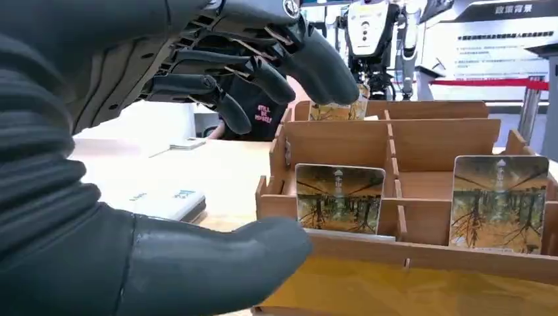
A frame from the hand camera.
dist pixel (541, 173) to pixel (317, 52)? Answer in centimetres.
Answer:
16.1 centimeters.
Less than 30 centimeters from the camera: is that where pixel (503, 162) is? Return a boolean.
Answer:
True
If I'm looking through this camera, how far away is pixel (541, 173)? Answer in centimetres.
Answer:
17.7 centimeters.
Quick one: depth of pixel (418, 257)? Answer in centimetres.
Answer:
17.4 centimeters.
What distance is pixel (317, 52) from the camera at? Answer in centimetres.
Answer:
14.0 centimeters.
How much distance separates the camera from pixel (495, 214)? Answer in centimetres.
Answer:
18.8 centimeters.
How far does pixel (473, 185) lie from the point of view of this shot? Answer in centimetres.
Answer:
18.5 centimeters.
I'd like the distance from the camera to pixel (506, 232). Answer in centimetres.
Answer:
19.1 centimeters.
